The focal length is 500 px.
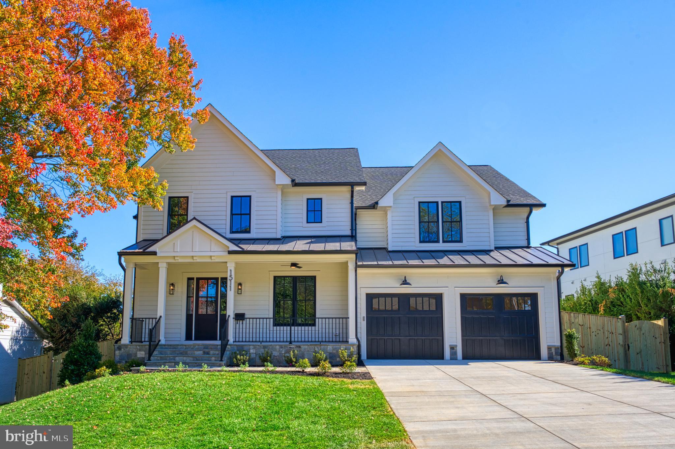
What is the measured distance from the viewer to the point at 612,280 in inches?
939

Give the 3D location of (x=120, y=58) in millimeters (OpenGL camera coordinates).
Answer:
(-6241, 4770, -14391)

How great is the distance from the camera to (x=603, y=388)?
33.9ft

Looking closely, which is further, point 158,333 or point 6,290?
point 158,333

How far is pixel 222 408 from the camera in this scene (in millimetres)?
8359

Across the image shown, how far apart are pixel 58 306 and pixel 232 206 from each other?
6434mm

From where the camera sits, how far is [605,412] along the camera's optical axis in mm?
8141

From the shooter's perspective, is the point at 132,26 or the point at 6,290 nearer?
the point at 6,290

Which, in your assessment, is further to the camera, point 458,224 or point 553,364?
point 458,224

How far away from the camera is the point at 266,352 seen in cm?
1469

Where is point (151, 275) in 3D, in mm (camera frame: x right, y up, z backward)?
(-6415, -1773, -17281)

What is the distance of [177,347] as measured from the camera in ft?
49.3

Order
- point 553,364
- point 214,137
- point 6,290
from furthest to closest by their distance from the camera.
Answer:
point 214,137 → point 553,364 → point 6,290

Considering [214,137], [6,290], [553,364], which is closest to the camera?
[6,290]

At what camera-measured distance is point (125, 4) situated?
1479 centimetres

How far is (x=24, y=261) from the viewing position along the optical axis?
12141mm

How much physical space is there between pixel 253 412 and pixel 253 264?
932 cm

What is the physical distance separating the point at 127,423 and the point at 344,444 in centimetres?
362

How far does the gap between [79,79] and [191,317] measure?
8335 millimetres

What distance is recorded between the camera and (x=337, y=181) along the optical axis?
1762 centimetres

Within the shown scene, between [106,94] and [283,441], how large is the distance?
10.7 metres

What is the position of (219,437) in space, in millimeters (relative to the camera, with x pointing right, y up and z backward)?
(-1655, -2990, -7039)

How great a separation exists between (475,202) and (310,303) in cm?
684
